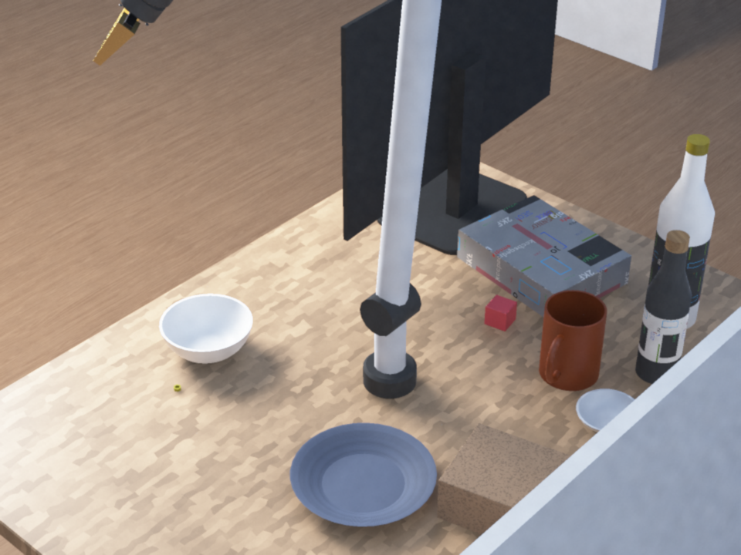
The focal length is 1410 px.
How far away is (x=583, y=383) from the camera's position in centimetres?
193.8

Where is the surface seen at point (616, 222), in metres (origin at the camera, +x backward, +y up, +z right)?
(-3.832, 0.150, 0.670)

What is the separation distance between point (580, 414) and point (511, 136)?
239.8 cm

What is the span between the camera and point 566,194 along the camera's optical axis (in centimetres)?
394.3

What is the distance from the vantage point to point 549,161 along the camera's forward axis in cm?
408.5

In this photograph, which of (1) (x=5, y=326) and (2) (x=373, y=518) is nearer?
(2) (x=373, y=518)

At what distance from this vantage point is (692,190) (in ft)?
6.329

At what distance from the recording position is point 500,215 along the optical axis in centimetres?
219.7

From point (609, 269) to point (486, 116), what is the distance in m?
0.349

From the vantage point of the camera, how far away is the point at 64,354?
2005mm

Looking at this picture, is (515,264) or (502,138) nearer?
(515,264)

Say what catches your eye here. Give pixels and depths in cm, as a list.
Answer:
- bowl (206, 327): 204.2 cm
- plate (363, 474): 180.6 cm

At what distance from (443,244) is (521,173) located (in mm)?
1870

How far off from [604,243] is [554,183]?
1.874 m

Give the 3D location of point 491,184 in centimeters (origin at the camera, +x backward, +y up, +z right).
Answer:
(-234.9, 15.5, 20.2)

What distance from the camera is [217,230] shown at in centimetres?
379.8

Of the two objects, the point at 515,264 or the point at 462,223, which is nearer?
the point at 515,264

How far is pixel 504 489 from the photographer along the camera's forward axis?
66.82 inches
